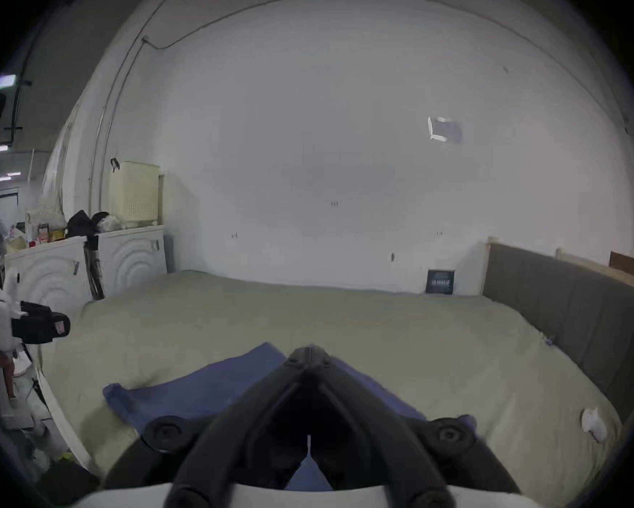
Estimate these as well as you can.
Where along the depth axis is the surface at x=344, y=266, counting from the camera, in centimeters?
115.5cm

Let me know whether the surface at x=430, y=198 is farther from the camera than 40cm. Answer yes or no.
Yes

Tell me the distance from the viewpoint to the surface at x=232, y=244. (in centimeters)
128.0cm

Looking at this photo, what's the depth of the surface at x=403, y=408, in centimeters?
31.6cm

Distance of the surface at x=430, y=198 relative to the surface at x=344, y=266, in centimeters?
63.0cm

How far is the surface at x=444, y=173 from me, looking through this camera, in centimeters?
96.6cm

